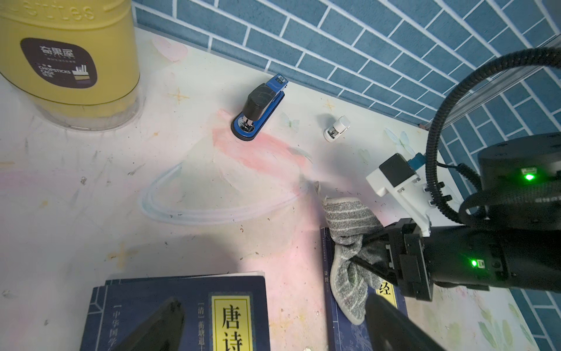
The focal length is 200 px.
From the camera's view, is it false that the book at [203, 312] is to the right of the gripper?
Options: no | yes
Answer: yes
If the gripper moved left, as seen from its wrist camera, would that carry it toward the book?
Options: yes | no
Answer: yes
